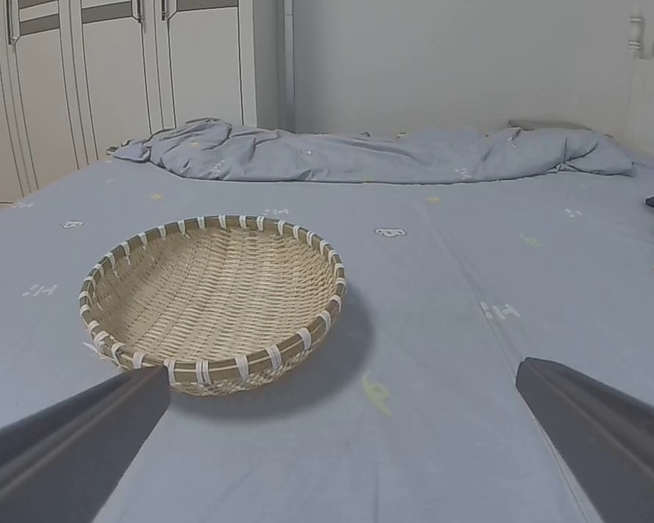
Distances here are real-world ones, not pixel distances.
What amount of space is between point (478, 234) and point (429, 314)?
254mm

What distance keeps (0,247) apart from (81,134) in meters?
1.081

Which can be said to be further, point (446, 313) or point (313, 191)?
point (313, 191)

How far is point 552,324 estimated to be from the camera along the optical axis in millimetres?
414

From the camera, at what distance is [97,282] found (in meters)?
0.378

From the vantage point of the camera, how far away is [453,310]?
0.451 metres

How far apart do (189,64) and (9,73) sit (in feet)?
3.031

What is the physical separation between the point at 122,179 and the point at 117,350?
77.9cm

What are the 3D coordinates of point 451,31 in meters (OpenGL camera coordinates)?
(0.611, 1.099, -1.568)

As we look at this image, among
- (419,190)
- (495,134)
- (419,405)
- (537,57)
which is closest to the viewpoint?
(419,405)

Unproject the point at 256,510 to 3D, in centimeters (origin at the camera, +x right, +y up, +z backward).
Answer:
(-5.0, -17.9, -25.2)

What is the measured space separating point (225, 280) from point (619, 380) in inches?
18.58

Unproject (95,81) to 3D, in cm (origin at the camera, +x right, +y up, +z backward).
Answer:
(-96.3, 69.3, -129.5)

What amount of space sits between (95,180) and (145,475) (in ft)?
2.942

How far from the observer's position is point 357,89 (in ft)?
5.712

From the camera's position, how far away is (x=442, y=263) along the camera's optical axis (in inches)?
21.65

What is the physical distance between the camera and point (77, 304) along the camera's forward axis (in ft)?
1.505

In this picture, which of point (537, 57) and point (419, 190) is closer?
point (419, 190)

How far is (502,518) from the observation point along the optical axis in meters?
0.235

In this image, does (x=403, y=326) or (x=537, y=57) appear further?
(x=537, y=57)

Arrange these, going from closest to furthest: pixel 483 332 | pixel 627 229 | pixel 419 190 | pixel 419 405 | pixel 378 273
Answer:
pixel 419 405 < pixel 483 332 < pixel 378 273 < pixel 627 229 < pixel 419 190

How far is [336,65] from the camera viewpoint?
5.531 ft

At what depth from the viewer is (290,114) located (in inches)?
71.35
